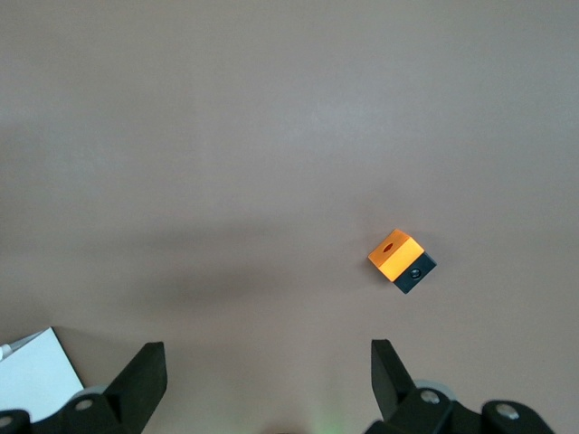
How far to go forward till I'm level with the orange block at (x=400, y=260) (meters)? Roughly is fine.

~0.38 m

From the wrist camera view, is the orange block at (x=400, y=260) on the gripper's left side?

No

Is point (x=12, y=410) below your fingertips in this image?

Yes

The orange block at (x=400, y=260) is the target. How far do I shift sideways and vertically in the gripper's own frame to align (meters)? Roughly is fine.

Right: 0.18 m, down: 0.05 m

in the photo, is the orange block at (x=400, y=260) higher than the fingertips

Yes

